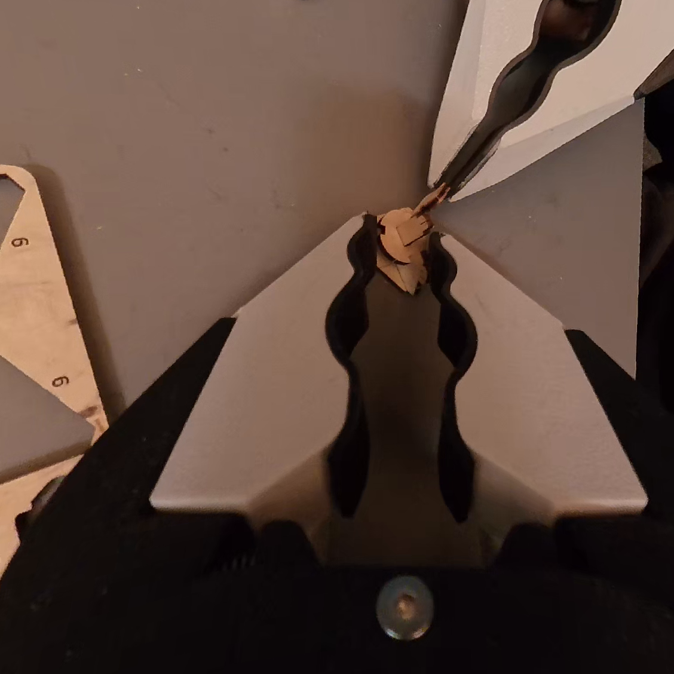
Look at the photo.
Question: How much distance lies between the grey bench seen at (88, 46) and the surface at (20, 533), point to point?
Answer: 11.3 cm

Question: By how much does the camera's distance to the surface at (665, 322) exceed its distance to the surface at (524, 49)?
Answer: 15.9 cm

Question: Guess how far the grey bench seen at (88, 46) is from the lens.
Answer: 12.7 cm

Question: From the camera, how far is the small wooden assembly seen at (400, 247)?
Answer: 14.7 cm

